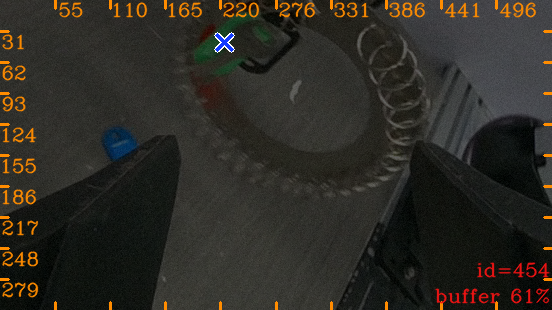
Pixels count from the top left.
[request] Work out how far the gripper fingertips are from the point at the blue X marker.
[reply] 10.6 cm
